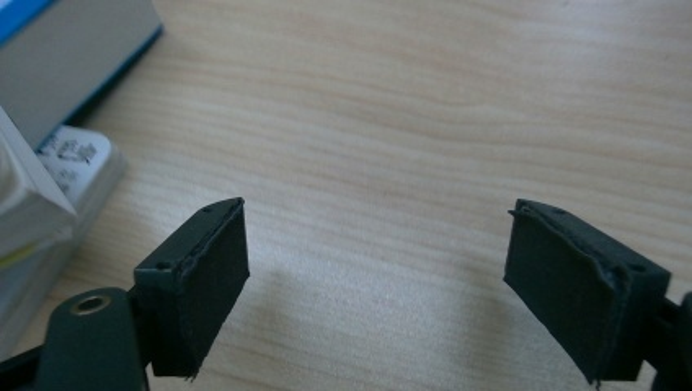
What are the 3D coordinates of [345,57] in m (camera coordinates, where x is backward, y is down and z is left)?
(-0.162, -0.063, 0.000)

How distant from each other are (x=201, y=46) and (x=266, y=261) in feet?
0.38

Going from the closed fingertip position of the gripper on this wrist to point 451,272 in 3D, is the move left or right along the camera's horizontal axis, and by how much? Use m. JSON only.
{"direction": "right", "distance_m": 0.026}

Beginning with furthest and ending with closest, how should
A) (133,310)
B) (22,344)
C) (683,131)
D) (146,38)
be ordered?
(146,38) → (683,131) → (22,344) → (133,310)

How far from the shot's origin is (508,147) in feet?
0.45

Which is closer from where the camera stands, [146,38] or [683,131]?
[683,131]

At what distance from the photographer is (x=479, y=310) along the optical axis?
109mm

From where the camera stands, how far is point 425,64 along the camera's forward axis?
15.9 cm

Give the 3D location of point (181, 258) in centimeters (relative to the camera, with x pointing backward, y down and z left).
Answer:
(-6.3, 1.1, 2.9)

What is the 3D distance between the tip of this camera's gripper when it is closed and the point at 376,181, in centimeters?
2.2

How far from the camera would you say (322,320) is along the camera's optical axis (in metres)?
0.11

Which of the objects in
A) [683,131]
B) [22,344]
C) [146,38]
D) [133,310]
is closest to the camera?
[133,310]

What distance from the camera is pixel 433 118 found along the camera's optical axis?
14.5cm

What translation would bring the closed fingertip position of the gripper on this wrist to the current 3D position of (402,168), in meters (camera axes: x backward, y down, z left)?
(-0.021, -0.017, -0.013)

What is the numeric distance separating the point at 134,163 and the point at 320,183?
0.243 ft

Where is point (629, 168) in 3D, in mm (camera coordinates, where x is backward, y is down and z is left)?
(-131, -10, -106)

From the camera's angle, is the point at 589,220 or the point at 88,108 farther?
the point at 88,108

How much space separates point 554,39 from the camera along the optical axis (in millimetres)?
165

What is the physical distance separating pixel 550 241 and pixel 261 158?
101 mm

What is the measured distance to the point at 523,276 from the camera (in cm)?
8.5

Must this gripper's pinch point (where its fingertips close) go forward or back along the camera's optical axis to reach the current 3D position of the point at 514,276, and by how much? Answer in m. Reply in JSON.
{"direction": "back", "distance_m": 0.024}

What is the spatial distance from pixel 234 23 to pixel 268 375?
0.528 ft

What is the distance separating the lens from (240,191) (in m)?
0.13

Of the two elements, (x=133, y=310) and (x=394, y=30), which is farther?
(x=394, y=30)

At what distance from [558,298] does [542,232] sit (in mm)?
14

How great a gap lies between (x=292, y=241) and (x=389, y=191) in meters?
0.04

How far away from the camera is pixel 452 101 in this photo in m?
0.15
